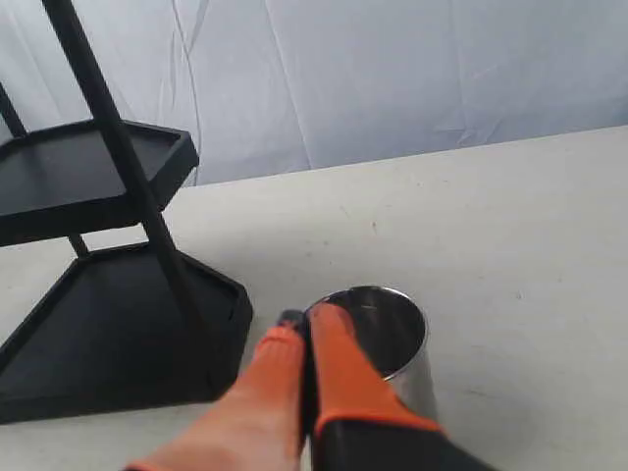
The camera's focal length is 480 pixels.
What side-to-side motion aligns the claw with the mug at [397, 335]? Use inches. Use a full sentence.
Lining my fingers up with the mug at [397, 335] takes a sideways move of 2.3 inches to the right.
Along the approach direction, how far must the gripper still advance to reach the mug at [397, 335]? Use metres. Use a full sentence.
Along where the gripper points, the separation between its tips and the mug at [397, 335] is 0.165 metres.
